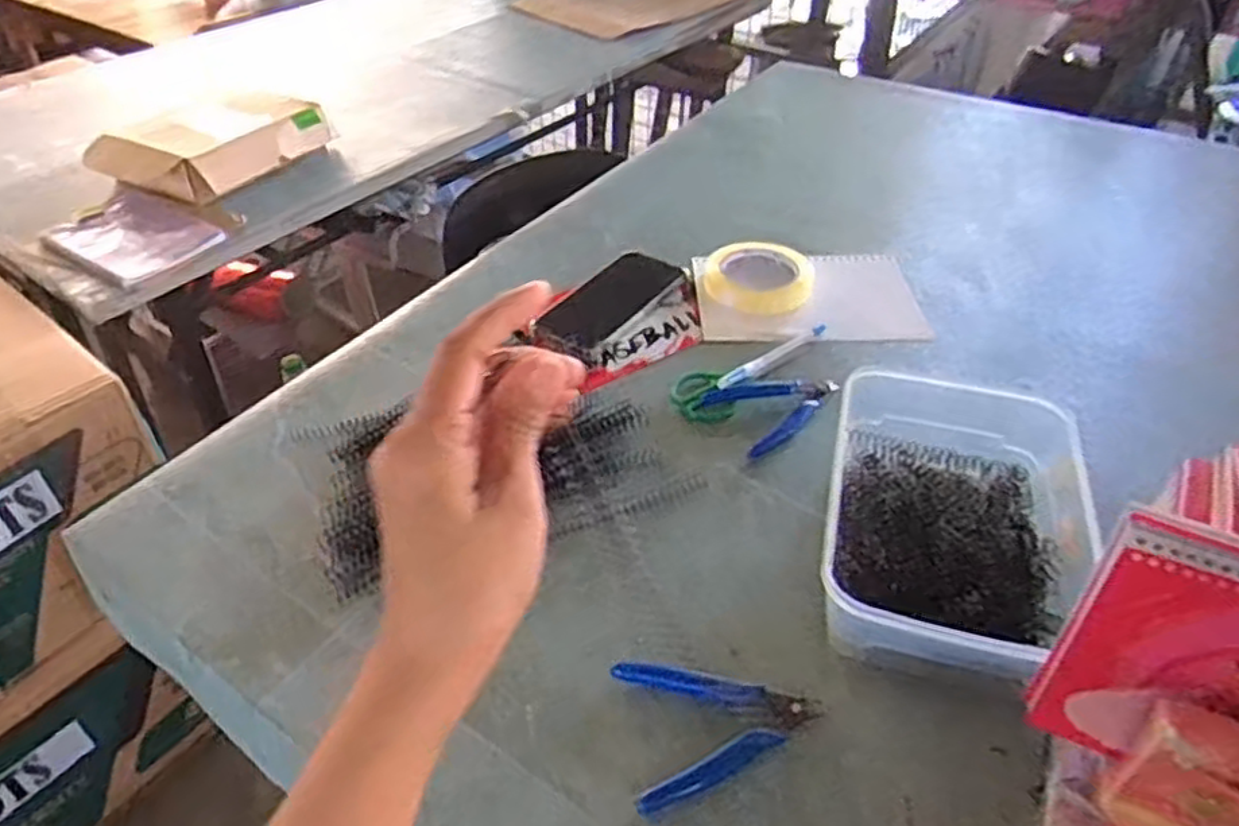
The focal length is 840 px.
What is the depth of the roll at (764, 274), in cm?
84.9
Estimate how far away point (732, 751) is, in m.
0.482
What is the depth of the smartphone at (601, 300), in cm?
81.6
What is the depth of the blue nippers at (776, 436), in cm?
69.5
